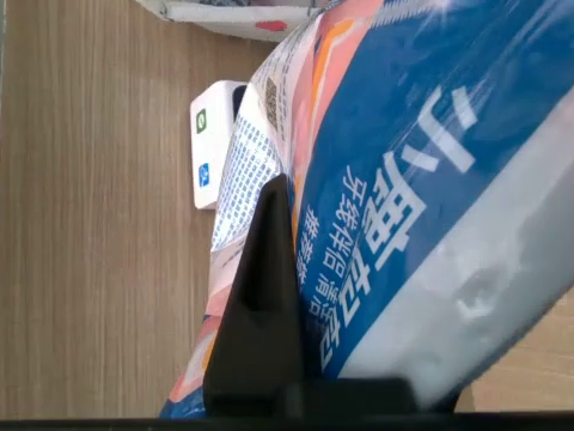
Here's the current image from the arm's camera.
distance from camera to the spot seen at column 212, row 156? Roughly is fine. 29 centimetres, roughly.
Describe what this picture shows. A black gripper is at a shiny blue, orange and white plastic package with Chinese writing, above a wood-grain surface where a small white object lies.
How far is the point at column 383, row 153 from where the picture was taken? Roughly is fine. That's 6 centimetres.
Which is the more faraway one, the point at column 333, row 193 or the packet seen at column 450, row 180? It would be the point at column 333, row 193.
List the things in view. Printed plastic package, black gripper, small white object, wood-grain surface, part of a white item at the top edge
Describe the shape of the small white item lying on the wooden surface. It looks like a rectangular block with rounded corners.
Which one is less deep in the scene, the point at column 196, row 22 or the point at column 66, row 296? The point at column 66, row 296 is closest.
